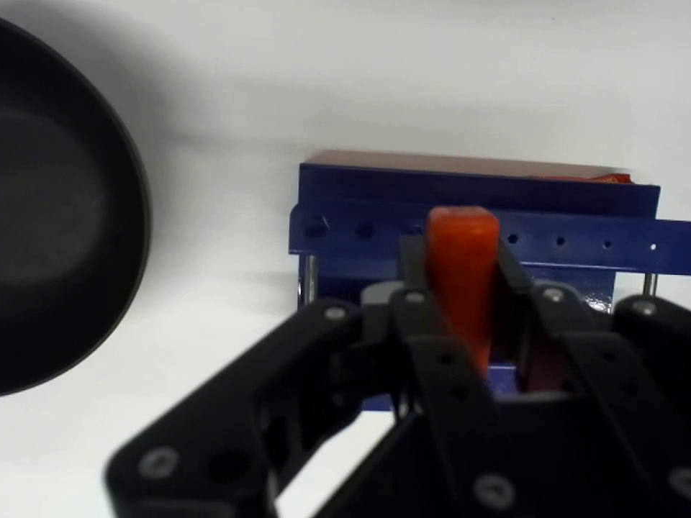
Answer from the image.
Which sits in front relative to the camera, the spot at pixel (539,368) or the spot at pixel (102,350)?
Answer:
spot at pixel (539,368)
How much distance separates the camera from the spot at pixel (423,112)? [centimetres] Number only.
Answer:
32.5
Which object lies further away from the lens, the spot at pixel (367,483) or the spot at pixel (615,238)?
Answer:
spot at pixel (615,238)
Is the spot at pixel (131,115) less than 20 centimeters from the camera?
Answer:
No.
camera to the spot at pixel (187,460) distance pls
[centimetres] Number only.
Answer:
8.0
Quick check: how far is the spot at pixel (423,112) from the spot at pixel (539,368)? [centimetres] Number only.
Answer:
23.9
